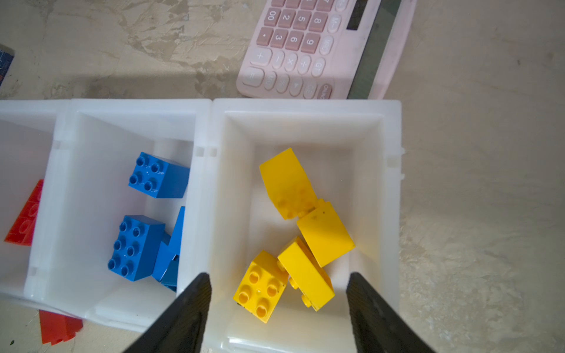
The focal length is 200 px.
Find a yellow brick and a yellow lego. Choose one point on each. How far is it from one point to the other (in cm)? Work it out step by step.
Yellow brick: pixel (291, 193), depth ≈ 16.1 cm
Yellow lego: pixel (263, 282), depth ≈ 15.4 cm
Gap across the image ≈ 6.8 cm
Depth gap = 16.1 − 15.4 = 0.7 cm
Total distance = √(gap across the image² + depth gap²) = √(6.8² + 0.7²) = 6.8 cm
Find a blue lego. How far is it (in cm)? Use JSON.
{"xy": [159, 178], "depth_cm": 17.8}
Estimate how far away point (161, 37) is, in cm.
24.8
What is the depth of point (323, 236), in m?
0.158
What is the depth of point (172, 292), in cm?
19.7
